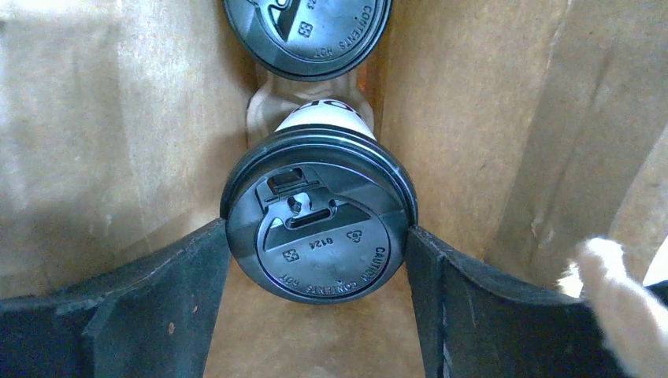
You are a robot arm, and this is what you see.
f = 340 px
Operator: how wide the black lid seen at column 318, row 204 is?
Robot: 3.0 inches
